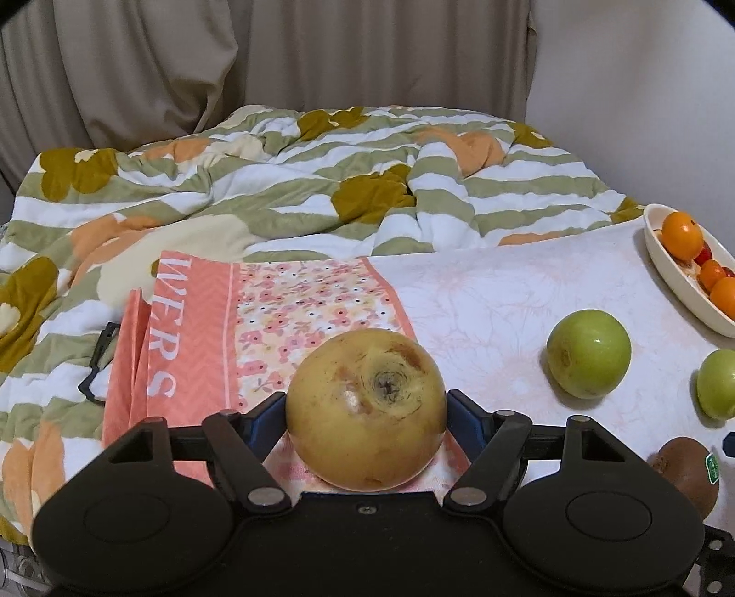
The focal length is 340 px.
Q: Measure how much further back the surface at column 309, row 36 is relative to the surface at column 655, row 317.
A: Approximately 0.650 m.
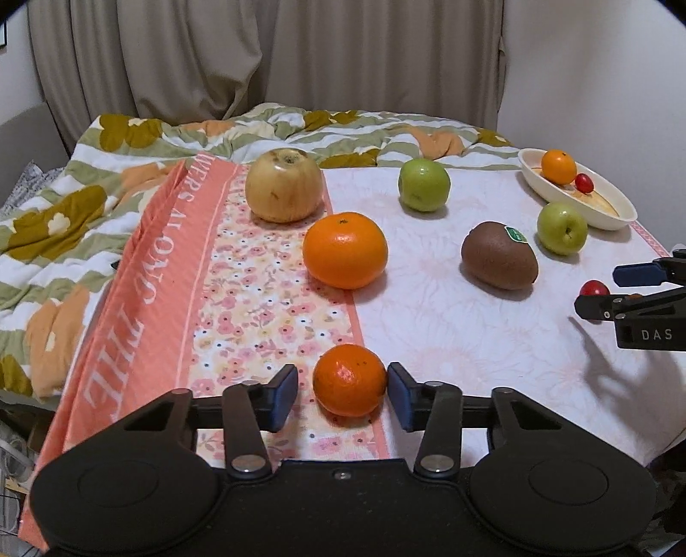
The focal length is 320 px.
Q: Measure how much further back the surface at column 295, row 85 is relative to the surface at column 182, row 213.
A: Approximately 0.879 m.
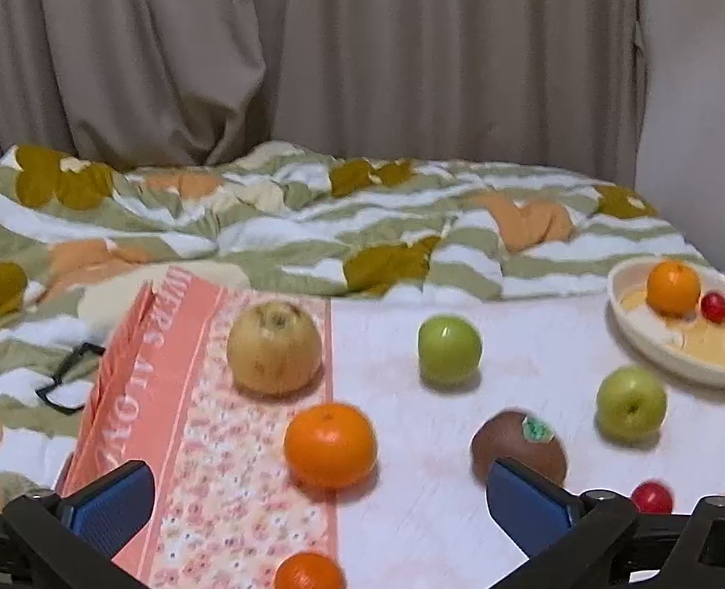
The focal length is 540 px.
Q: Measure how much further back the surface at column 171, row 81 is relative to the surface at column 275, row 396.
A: Approximately 0.927 m.
